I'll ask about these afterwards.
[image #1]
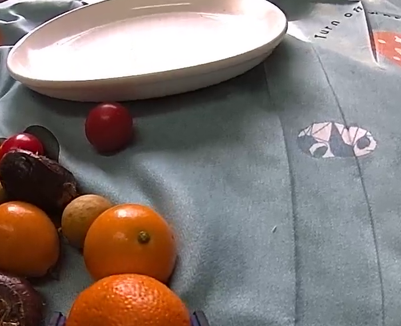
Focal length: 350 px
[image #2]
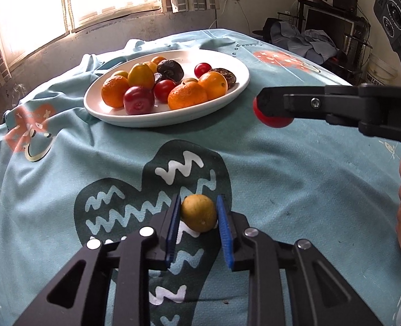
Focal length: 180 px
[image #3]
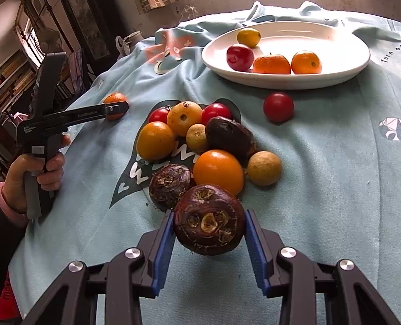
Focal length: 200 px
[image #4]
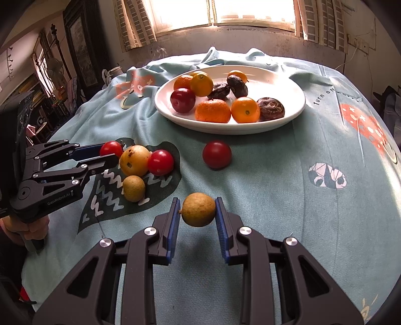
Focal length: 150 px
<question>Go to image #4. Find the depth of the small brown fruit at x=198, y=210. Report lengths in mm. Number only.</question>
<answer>104</answer>
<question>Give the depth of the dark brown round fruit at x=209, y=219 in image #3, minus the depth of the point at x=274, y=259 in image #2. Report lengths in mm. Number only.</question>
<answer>46</answer>
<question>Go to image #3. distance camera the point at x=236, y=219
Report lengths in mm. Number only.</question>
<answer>107</answer>
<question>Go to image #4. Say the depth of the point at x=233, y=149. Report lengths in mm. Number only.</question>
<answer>175</answer>
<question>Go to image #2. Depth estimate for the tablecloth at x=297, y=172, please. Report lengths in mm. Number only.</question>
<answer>151</answer>
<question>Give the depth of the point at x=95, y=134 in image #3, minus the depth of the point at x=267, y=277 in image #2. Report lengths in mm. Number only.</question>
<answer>252</answer>
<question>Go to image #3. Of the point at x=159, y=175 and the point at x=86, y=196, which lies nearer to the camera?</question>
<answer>point at x=159, y=175</answer>
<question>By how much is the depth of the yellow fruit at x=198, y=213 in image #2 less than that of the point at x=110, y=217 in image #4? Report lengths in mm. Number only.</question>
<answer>34</answer>
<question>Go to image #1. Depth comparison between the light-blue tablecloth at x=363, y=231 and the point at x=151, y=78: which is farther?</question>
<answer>point at x=151, y=78</answer>
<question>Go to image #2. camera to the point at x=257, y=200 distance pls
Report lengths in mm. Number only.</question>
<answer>140</answer>
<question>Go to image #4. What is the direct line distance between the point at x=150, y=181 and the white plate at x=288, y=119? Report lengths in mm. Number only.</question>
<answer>177</answer>
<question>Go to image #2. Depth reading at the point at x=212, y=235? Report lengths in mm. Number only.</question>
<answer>124</answer>
